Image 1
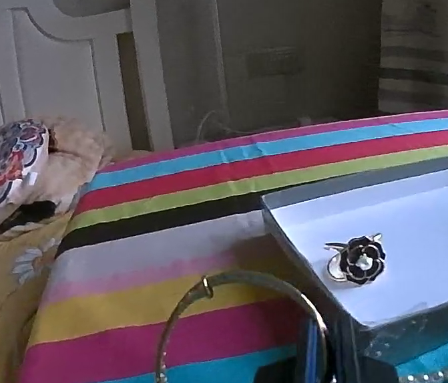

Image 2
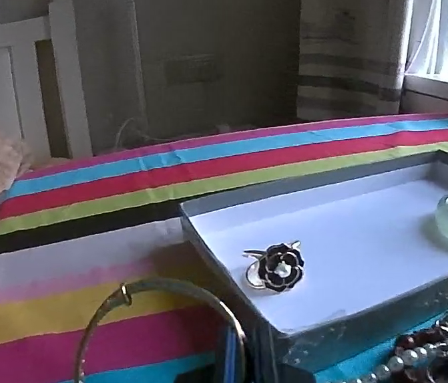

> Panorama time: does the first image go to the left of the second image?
yes
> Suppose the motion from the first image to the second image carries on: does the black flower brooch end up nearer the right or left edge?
left
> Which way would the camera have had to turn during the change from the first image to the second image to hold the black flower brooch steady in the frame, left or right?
left
